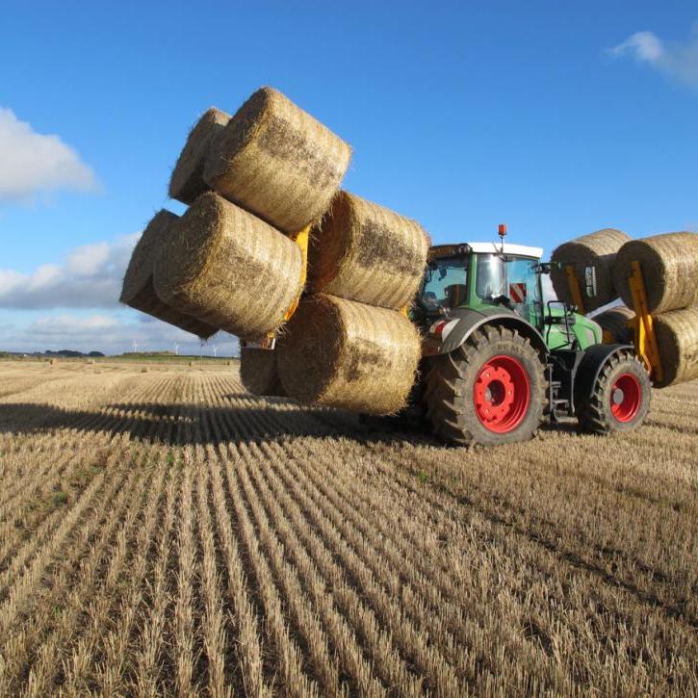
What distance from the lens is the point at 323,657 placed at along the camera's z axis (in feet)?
7.77

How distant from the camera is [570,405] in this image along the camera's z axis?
741 centimetres

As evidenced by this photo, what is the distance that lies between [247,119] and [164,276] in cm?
153

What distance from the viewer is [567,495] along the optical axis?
4668mm

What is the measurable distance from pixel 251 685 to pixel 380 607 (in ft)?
2.57

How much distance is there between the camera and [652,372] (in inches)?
346

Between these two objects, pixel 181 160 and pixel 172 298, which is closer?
pixel 172 298

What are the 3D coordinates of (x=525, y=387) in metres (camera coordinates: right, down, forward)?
(1.94, 0.42, 6.76)

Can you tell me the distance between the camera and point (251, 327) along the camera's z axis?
5438mm

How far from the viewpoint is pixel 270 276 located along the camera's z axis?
17.2ft

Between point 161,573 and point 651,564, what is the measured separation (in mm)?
2612

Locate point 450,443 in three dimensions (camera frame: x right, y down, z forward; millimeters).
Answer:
(1094, 1021, 6648)

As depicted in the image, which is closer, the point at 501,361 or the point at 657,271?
the point at 501,361

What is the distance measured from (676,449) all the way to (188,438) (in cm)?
564

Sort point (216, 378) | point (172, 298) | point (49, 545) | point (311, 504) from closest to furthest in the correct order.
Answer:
point (49, 545), point (311, 504), point (172, 298), point (216, 378)

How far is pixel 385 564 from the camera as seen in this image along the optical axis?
3279 mm

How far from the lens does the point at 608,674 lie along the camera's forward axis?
223 cm

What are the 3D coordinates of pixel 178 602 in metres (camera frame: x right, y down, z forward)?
(-0.79, 1.17, 2.83)

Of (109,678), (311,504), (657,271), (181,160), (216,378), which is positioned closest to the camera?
(109,678)

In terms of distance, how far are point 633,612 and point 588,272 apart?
17.1ft

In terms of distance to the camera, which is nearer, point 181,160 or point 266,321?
point 266,321

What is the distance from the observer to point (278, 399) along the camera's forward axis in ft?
43.5

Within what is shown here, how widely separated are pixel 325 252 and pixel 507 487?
8.88ft
